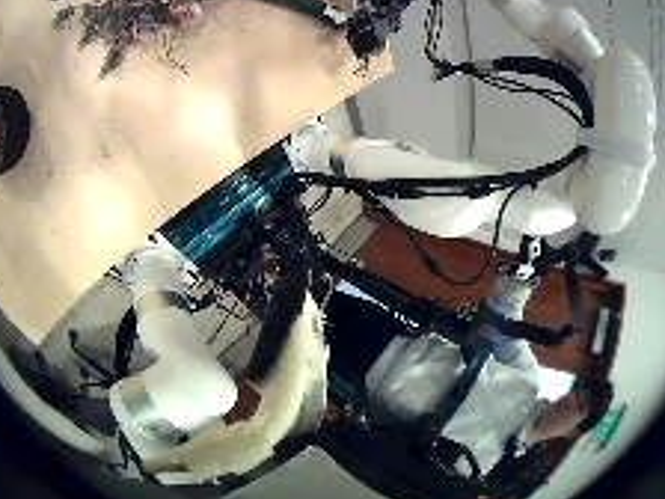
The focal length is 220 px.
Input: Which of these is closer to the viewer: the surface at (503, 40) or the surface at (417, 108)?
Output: the surface at (503, 40)
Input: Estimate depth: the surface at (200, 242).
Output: 45.9 cm
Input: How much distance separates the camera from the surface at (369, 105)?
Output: 120.1 cm
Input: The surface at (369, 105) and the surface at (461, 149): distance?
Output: 64.2 cm
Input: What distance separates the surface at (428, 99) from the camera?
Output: 92.3 cm
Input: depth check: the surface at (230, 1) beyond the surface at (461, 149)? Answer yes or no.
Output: no
